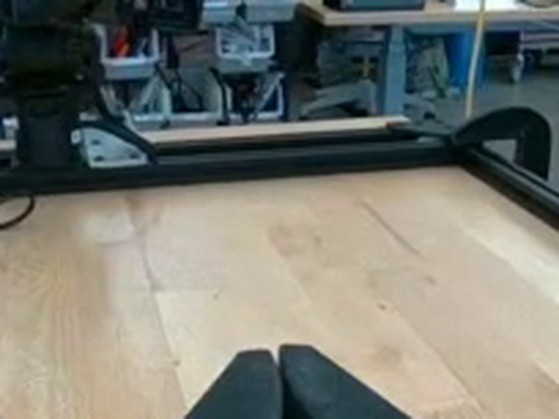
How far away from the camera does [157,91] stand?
2.377m

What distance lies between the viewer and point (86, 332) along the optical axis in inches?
19.67

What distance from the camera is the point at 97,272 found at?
0.580 metres

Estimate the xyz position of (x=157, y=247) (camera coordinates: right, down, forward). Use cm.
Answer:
(-8.9, 2.8, 62.4)

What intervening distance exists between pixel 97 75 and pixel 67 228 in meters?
0.151

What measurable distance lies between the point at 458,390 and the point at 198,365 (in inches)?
5.29

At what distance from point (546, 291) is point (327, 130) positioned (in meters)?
0.355

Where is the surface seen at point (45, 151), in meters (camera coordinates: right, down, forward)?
(-0.199, -0.048, 0.730)

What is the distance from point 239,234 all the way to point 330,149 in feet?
0.588

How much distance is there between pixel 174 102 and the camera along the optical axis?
2.435 m

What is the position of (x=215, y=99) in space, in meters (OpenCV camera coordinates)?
(-0.187, -0.300, 2.441)

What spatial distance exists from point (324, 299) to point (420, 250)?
10.7 centimetres

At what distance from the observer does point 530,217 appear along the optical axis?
698 mm

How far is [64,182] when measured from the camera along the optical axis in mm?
728

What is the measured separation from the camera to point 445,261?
0.613 m

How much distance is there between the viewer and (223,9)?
90.57 inches

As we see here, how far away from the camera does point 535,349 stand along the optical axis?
0.499 meters

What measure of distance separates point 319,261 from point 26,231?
0.724 ft
